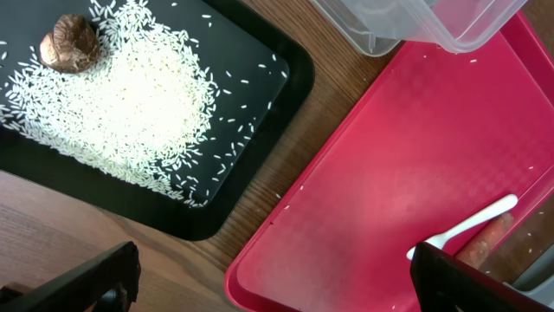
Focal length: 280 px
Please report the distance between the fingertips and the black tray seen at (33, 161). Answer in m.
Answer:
0.23
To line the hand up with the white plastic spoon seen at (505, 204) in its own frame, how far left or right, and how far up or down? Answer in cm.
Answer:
right: 29 and down: 14
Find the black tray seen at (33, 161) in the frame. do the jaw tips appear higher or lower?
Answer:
lower
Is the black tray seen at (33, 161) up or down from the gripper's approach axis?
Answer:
down
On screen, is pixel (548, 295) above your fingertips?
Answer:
no
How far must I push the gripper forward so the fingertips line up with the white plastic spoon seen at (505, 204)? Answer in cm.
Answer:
22
